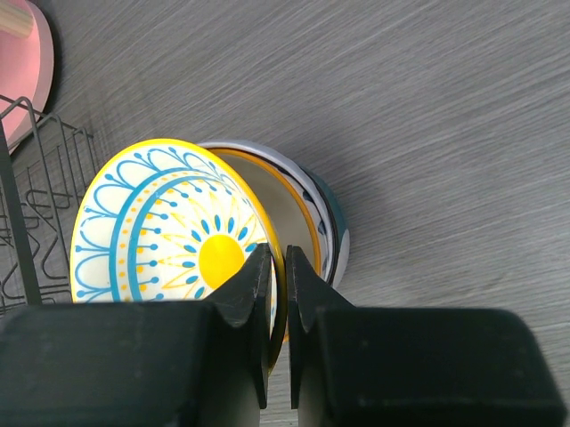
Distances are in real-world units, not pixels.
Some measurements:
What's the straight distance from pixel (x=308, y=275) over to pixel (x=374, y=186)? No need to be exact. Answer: 16 centimetres
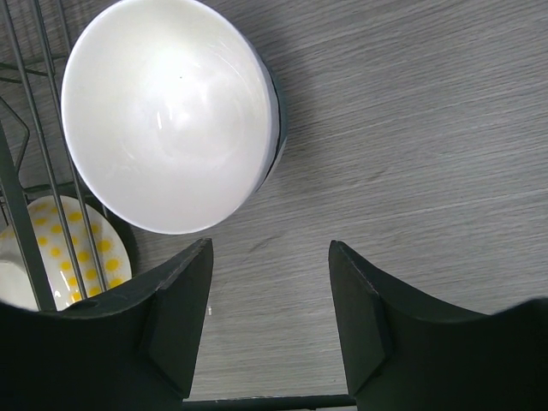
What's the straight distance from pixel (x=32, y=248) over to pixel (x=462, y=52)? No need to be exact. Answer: 30 centimetres
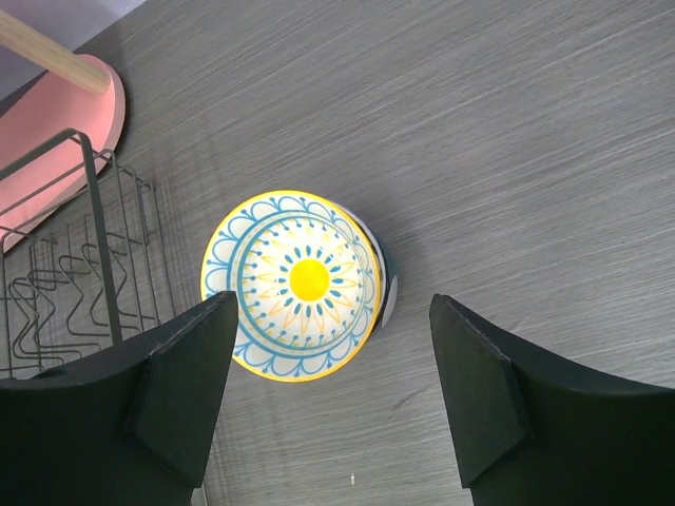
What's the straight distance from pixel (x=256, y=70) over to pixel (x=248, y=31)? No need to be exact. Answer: 5 centimetres
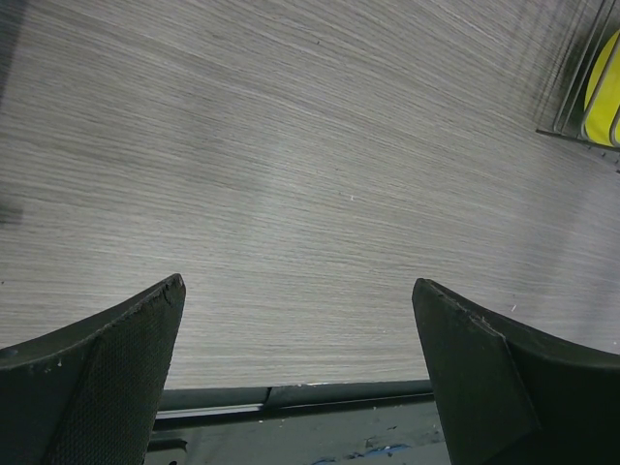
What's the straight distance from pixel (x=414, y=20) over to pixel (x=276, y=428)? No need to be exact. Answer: 36 centimetres
